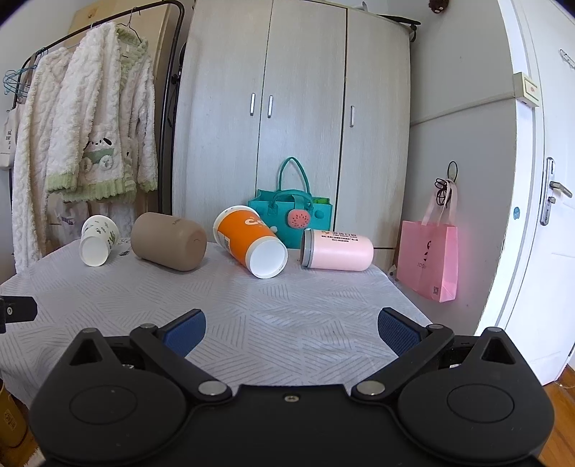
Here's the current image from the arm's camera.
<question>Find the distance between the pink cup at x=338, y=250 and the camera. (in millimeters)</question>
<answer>I'd estimate 415 mm.</answer>
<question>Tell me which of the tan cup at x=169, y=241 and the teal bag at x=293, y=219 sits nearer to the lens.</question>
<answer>The closer one is the tan cup.</answer>
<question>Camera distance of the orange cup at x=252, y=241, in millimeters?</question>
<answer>The camera is 372 mm from the orange cup at x=252, y=241.</answer>
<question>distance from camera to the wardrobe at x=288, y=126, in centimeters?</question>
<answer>The camera is 103.5 cm from the wardrobe at x=288, y=126.</answer>
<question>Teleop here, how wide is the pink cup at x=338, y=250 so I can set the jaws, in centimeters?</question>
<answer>I'd estimate 6.1 cm.</answer>
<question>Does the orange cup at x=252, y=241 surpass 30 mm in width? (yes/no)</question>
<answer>Yes.</answer>
